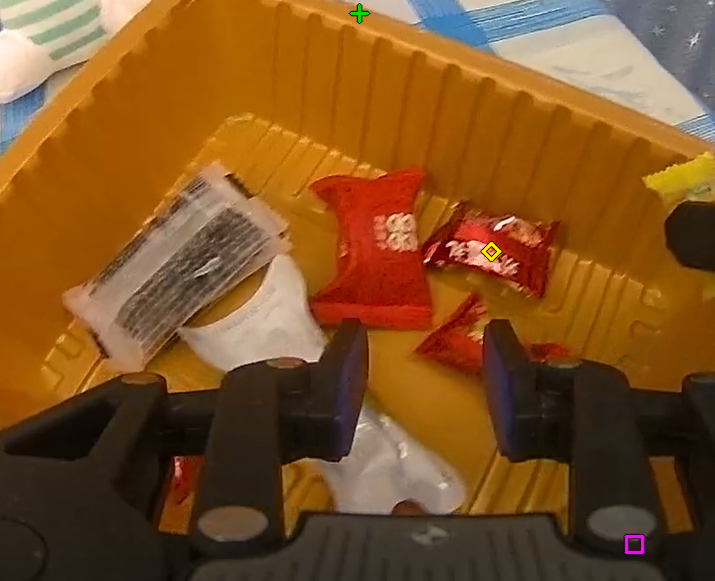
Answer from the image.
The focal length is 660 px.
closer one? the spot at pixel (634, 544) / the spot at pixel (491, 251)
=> For the spot at pixel (634, 544) versus the spot at pixel (491, 251), closer to the camera is the spot at pixel (634, 544).
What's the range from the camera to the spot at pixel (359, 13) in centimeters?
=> The range from the camera to the spot at pixel (359, 13) is 24.4 cm.
